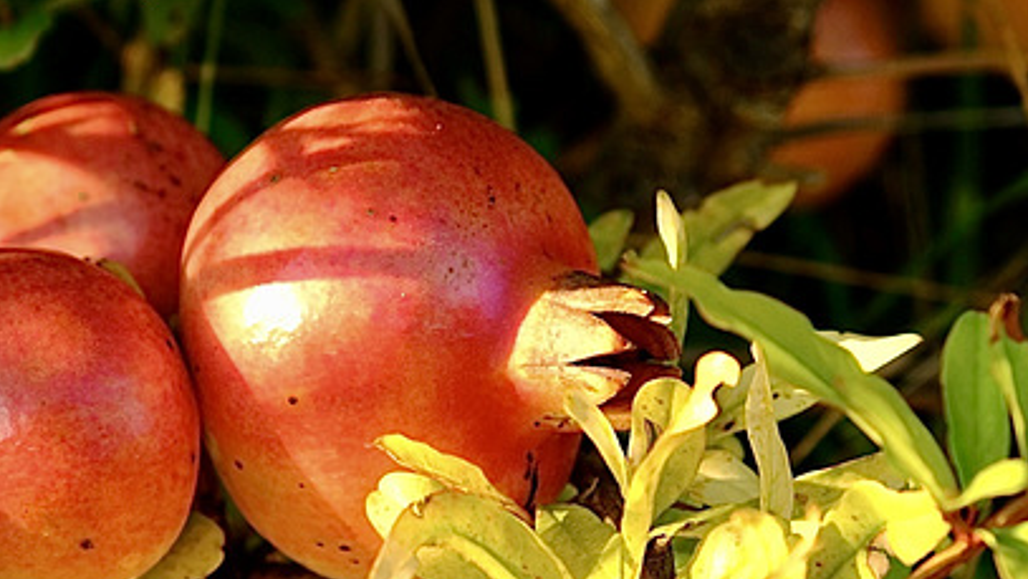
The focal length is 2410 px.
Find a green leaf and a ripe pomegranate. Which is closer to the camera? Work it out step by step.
Green leaf: at (819, 370), depth ≈ 37.2 cm
Ripe pomegranate: at (397, 317), depth ≈ 41.7 cm
Compare the depths: 37.2 < 41.7
Answer: green leaf
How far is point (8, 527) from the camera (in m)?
0.421
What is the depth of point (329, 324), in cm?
41.9
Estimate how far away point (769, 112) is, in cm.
60.1
